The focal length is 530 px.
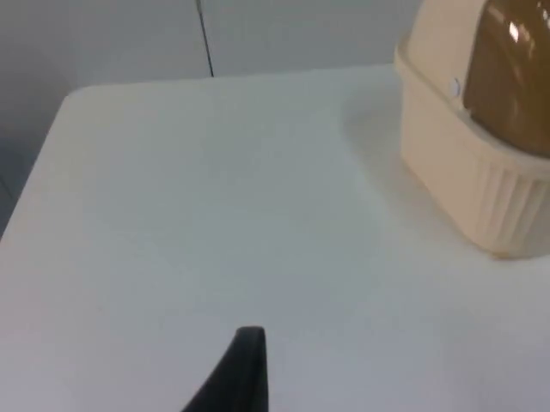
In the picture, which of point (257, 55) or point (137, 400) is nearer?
point (137, 400)

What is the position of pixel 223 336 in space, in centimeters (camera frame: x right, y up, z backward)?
(-4.8, -10.4, -45.2)

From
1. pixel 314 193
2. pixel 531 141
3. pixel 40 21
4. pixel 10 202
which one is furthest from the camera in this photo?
pixel 10 202

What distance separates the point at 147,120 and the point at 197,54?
0.416 ft

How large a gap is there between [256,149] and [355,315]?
0.872 ft

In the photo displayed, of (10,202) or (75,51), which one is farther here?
(10,202)

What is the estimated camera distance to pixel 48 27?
711mm

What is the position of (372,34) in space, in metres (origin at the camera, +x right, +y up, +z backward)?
(0.131, 0.252, -0.738)

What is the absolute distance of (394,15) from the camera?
721 mm

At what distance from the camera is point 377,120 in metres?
0.671

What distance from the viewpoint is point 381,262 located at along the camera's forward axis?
0.503 m

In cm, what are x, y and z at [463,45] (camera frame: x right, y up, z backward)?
(15.3, 14.1, -44.0)

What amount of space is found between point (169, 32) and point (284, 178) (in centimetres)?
28.8

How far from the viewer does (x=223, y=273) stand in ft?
1.655

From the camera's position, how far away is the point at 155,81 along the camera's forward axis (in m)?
0.777

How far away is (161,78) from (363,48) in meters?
0.295

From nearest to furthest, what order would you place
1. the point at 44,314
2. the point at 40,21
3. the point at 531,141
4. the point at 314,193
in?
the point at 531,141, the point at 44,314, the point at 314,193, the point at 40,21

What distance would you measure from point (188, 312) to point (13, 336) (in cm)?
15.3

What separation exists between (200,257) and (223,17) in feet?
1.190

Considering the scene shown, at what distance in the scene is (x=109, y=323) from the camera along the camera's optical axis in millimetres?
471

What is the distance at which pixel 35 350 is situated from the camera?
1.491 feet

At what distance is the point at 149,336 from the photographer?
457mm

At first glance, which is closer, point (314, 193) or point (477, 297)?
point (477, 297)
